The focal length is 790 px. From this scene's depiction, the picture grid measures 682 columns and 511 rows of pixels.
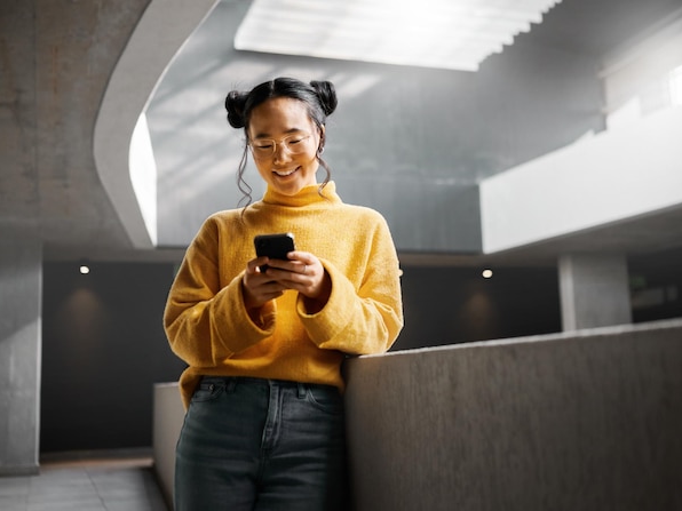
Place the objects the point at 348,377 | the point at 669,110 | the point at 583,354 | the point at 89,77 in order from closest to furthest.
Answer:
the point at 583,354 → the point at 348,377 → the point at 89,77 → the point at 669,110

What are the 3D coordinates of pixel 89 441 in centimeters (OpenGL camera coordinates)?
(-413, -307, -1297)

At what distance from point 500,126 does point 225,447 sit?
497 inches

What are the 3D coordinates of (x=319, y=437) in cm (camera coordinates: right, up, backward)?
(-4, -35, -150)

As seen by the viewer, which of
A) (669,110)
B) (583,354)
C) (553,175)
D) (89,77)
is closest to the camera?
(583,354)

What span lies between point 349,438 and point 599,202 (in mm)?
9399

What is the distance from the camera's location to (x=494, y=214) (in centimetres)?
1235

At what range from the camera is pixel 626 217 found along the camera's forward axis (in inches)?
388

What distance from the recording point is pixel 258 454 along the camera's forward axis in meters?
1.44

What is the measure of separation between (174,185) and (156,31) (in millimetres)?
6838

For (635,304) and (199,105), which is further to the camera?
(635,304)

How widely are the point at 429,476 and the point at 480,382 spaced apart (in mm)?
256

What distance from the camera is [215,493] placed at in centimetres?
142

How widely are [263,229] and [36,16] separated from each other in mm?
3224

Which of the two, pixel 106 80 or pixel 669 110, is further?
pixel 669 110

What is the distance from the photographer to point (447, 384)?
48.3 inches

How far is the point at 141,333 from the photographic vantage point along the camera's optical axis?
13.3 meters

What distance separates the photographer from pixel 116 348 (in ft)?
43.3

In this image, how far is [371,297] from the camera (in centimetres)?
163

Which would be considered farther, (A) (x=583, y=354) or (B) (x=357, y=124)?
(B) (x=357, y=124)

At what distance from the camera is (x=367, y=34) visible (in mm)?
10900

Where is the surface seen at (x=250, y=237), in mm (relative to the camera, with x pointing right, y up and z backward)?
(-188, 38, -1632)

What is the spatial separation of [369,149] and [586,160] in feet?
11.2
